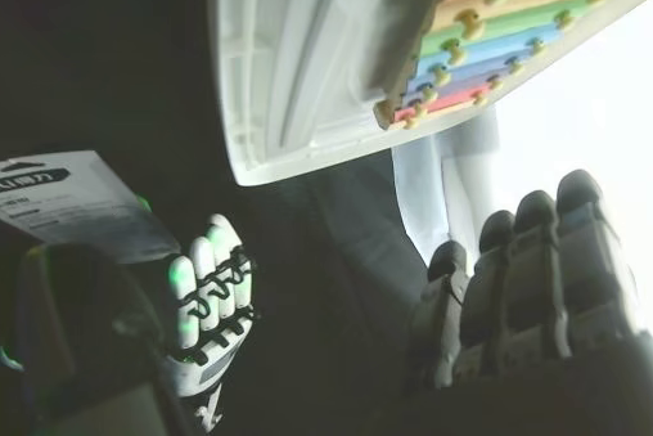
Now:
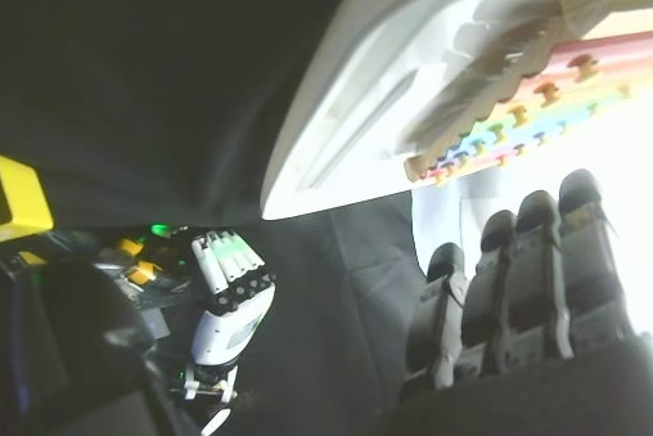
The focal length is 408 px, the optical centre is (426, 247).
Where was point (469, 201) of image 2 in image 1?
[453, 160]
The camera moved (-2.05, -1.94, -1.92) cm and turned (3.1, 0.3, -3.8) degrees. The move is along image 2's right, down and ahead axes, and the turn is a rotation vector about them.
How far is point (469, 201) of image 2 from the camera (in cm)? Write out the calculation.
In image 1: (453, 160)
Lens distortion: small
With the camera's turn undone = (453, 160) rotated by (-3.1, -0.3, 3.8) degrees = (456, 185)
Parallax in y = 185 - 201 = -16 px
Pixels from centre = 185 - 247 = -62 px
Depth = (focal length * move down - pixels from centre * move ahead) / parallax = (408 * (-1.94) - (-62) * (-1.92)) / (-16) = (-791.52 - 119.04) / (-16) = -910.56 / (-16) = 56.9 cm
